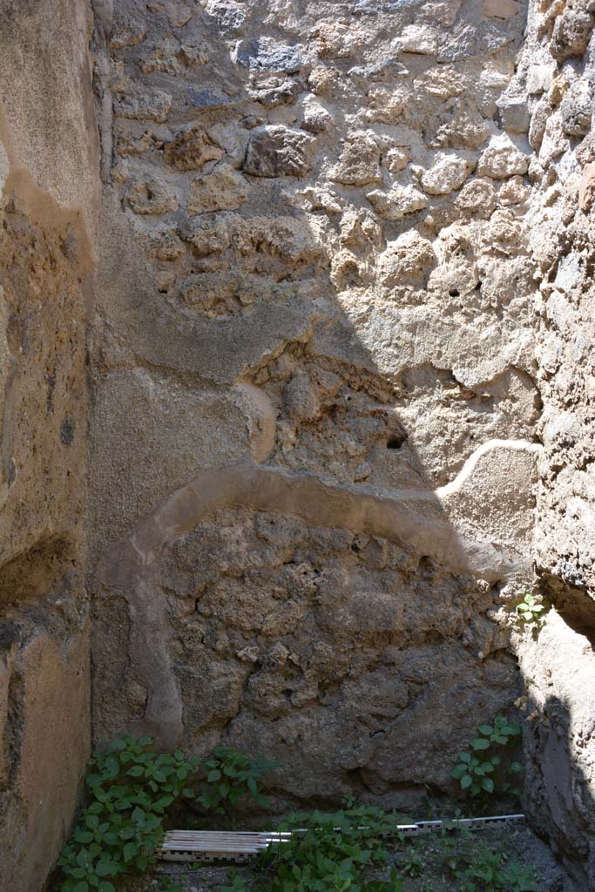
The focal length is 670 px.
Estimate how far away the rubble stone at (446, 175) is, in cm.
170.0
